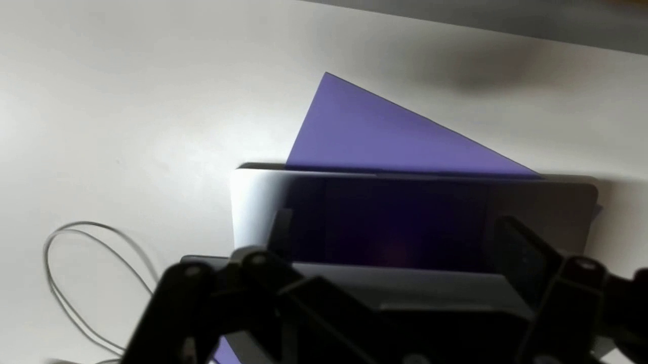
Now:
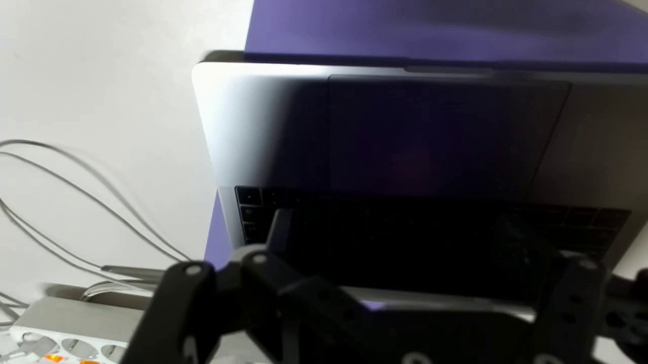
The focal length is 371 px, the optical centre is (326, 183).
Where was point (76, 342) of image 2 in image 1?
out of view
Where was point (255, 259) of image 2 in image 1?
on the gripper
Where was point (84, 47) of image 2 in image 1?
[170, 161]
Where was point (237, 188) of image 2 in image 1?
hidden
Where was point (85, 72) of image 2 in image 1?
[164, 177]
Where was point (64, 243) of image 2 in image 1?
[88, 316]
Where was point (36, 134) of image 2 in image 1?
[107, 218]
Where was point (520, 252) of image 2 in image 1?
on the gripper
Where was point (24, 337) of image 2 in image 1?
out of view
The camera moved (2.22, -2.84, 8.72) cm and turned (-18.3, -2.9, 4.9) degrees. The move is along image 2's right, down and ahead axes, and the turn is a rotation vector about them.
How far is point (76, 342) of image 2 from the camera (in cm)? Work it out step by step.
Same point in image 1: out of view, so can't triangulate
Estimated depth ~ 39.0 cm
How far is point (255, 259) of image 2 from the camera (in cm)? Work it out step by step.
Same point in image 1: it moves with the camera, so can't triangulate
Estimated depth ~ 11.3 cm
